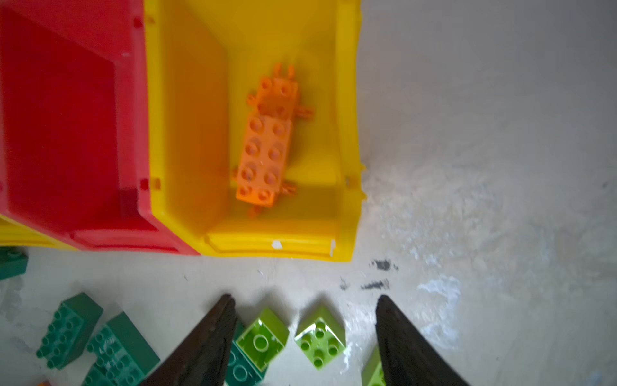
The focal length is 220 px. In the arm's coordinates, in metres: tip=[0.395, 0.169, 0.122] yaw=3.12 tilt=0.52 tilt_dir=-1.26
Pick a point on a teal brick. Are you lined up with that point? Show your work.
Teal brick: pixel (127, 358)
Where the gripper would land: (319, 263)
Error right in the picture ≈ -0.190 m
Error up in the picture ≈ -0.100 m
Picture right, in the arm's axes = (cos(yaw), sin(yaw)) = (cos(3.12), sin(3.12)) = (-1.000, 0.022)
Picture up, in the arm's axes = (-sin(yaw), cos(yaw)) = (-0.022, -1.000)
Move = error right × picture right + error up × picture up = -0.190 × (-1.000, 0.022) + (-0.100) × (-0.022, -1.000) = (0.192, 0.096) m
Goal = tip + move = (0.395, 0.169) + (0.192, 0.096) = (0.587, 0.265) m
Distance to move = √(0.192² + 0.096²) = 0.215 m
Lined up (within 0.02 m)? 0.215 ≥ 0.02, so no
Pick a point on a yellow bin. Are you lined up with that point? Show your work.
Yellow bin: pixel (215, 44)
Where the gripper would land: (319, 263)
Error right in the picture ≈ -0.084 m
Error up in the picture ≈ 0.162 m
Picture right, in the arm's axes = (cos(yaw), sin(yaw)) = (cos(3.12), sin(3.12)) = (-1.000, 0.022)
Picture up, in the arm's axes = (-sin(yaw), cos(yaw)) = (-0.022, -1.000)
Move = error right × picture right + error up × picture up = -0.084 × (-1.000, 0.022) + 0.162 × (-0.022, -1.000) = (0.080, -0.164) m
Goal = tip + move = (0.395, 0.169) + (0.080, -0.164) = (0.475, 0.005) m
Distance to move = √(0.080² + (-0.164)²) = 0.182 m
Lined up (within 0.02 m)? 0.182 ≥ 0.02, so no
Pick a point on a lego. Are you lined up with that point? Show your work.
Lego: pixel (78, 314)
Where the gripper would land: (319, 263)
Error right in the picture ≈ -0.246 m
Error up in the picture ≈ -0.064 m
Picture right, in the arm's axes = (cos(yaw), sin(yaw)) = (cos(3.12), sin(3.12)) = (-1.000, 0.022)
Picture up, in the arm's axes = (-sin(yaw), cos(yaw)) = (-0.022, -1.000)
Move = error right × picture right + error up × picture up = -0.246 × (-1.000, 0.022) + (-0.064) × (-0.022, -1.000) = (0.247, 0.059) m
Goal = tip + move = (0.395, 0.169) + (0.247, 0.059) = (0.642, 0.228) m
Distance to move = √(0.247² + 0.059²) = 0.254 m
Lined up (within 0.02 m)? 0.254 ≥ 0.02, so no
